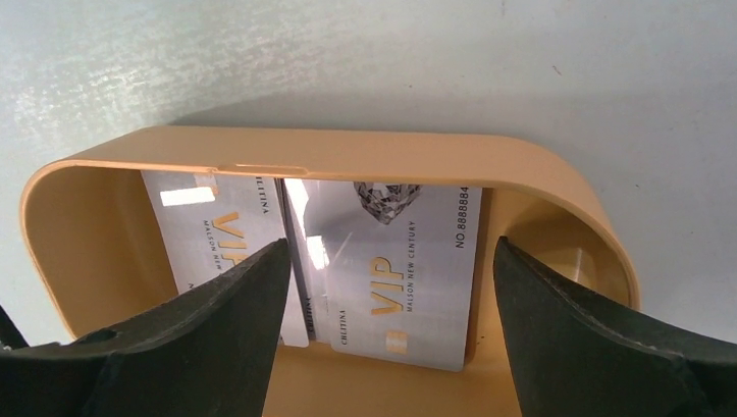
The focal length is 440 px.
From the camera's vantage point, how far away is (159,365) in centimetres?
6.9

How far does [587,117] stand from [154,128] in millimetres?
145

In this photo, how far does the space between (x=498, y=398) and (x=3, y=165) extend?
0.232 meters

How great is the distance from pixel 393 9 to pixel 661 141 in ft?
0.288

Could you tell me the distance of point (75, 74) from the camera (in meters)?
0.170

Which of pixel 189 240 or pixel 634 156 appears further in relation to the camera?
pixel 189 240

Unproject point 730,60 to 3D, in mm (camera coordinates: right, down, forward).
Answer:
(96, -39, 109)

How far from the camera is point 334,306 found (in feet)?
0.565

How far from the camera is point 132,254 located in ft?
0.623

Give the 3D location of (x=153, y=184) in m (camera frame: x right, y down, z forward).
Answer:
(-0.080, -0.009, 0.168)

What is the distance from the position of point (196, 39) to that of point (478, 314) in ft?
0.456

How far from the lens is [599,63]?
11.8 cm

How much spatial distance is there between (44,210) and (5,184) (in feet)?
0.272

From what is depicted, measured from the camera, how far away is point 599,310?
0.086 metres

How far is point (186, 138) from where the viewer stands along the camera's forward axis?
145mm

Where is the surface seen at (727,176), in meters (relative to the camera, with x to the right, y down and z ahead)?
(0.106, -0.009, 0.122)

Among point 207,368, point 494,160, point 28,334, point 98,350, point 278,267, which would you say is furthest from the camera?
point 28,334

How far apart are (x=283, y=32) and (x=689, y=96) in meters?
0.121

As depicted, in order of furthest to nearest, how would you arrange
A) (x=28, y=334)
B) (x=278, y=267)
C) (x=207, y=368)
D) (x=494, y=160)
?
(x=28, y=334) > (x=278, y=267) > (x=494, y=160) > (x=207, y=368)

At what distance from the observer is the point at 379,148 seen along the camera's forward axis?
124 mm

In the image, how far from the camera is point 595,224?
0.095m

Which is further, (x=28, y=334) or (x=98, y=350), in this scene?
(x=28, y=334)

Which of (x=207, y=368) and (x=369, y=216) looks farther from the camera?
(x=369, y=216)
